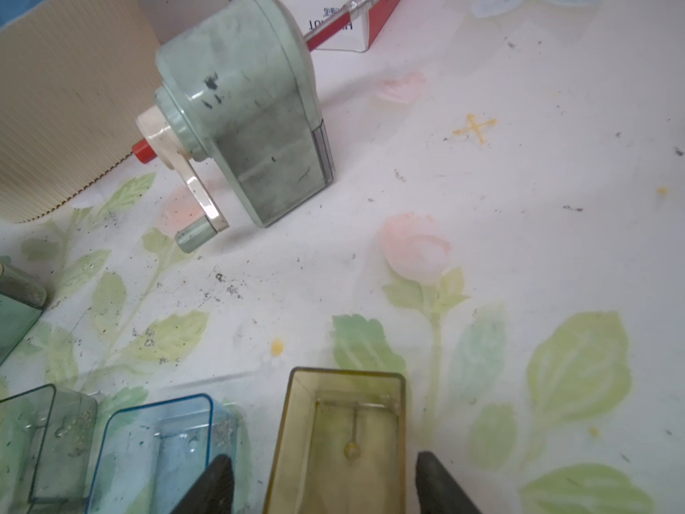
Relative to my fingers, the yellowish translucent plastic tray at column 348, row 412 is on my right.
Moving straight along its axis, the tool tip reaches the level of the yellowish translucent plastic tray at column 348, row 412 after 3.7 cm.
